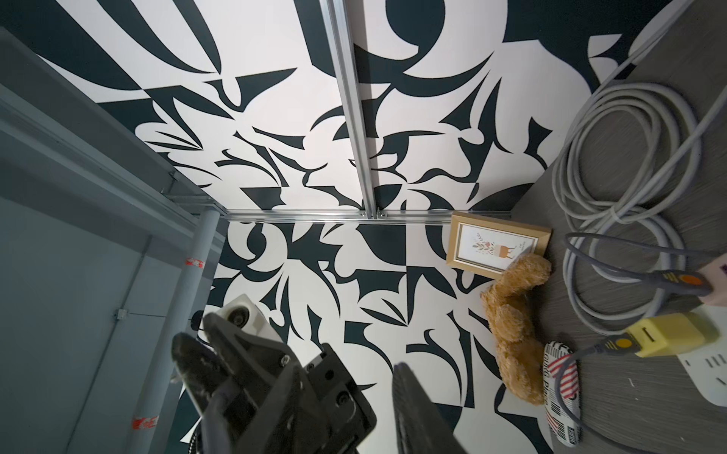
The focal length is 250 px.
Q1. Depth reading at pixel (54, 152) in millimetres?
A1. 1620

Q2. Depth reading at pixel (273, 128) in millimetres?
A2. 539

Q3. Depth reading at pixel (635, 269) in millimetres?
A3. 338

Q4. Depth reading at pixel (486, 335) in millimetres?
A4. 671

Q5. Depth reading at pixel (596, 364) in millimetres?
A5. 402

